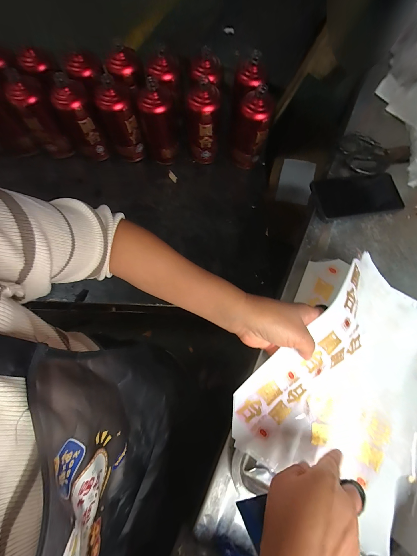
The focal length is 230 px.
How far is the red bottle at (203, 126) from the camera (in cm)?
55.4
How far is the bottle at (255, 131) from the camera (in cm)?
54.7
